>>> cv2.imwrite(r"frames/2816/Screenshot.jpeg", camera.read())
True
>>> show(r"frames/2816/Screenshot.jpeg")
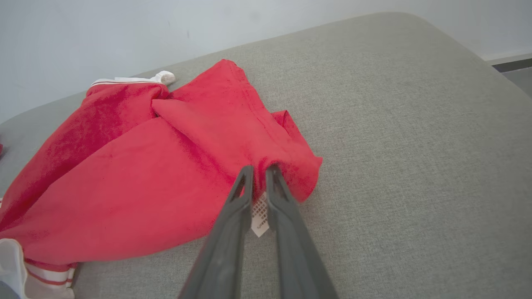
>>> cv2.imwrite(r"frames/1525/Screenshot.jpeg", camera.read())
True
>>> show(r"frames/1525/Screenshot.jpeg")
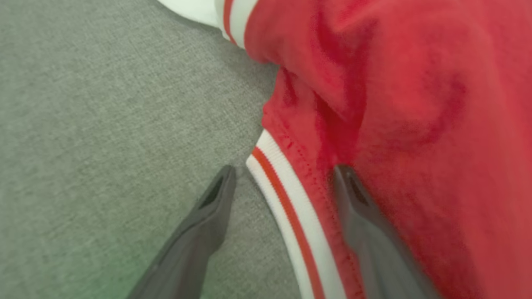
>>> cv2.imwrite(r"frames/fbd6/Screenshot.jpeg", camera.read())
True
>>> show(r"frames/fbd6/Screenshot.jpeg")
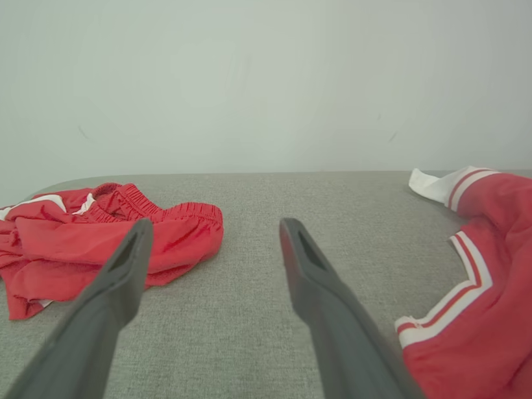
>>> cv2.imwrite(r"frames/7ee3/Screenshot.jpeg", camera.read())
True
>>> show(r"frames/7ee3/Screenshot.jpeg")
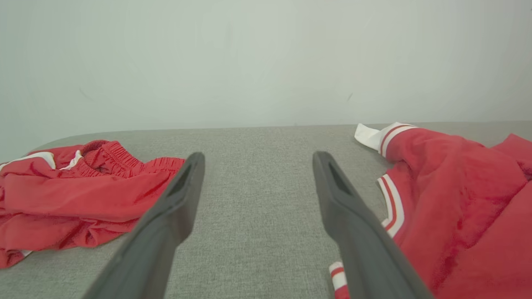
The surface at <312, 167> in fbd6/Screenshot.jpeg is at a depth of 0.65 m.
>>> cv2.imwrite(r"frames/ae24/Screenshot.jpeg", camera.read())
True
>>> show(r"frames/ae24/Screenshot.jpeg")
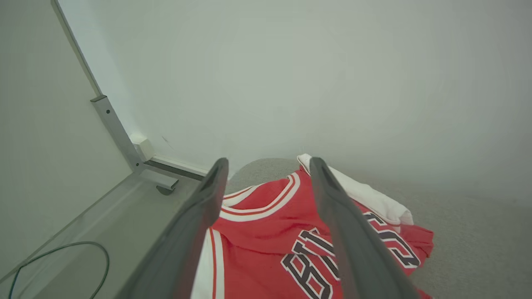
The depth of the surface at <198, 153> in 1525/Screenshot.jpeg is 0.10 m.
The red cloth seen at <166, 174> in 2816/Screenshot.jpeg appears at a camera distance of 0.21 m.
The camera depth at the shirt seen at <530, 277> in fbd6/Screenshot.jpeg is 0.22 m.
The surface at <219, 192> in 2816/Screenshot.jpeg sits 0.18 m from the camera.
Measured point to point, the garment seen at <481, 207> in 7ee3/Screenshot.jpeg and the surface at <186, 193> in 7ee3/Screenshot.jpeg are 0.30 m apart.
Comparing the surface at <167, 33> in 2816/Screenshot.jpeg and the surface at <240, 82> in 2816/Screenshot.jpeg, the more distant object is the surface at <167, 33> in 2816/Screenshot.jpeg.
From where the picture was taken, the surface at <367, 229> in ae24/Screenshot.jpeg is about 0.07 m away.
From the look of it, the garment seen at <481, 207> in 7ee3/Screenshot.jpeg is 0.26 m from the camera.
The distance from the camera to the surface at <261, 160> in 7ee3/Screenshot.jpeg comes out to 0.35 m.
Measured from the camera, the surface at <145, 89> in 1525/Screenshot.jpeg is 0.11 m away.
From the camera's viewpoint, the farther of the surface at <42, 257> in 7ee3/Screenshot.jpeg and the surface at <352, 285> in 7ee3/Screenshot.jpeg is the surface at <42, 257> in 7ee3/Screenshot.jpeg.
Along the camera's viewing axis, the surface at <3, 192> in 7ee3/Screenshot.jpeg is 0.27 m out.
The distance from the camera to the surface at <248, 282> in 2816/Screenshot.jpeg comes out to 0.16 m.
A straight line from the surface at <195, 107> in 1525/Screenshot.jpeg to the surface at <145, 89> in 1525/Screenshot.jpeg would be 0.02 m long.
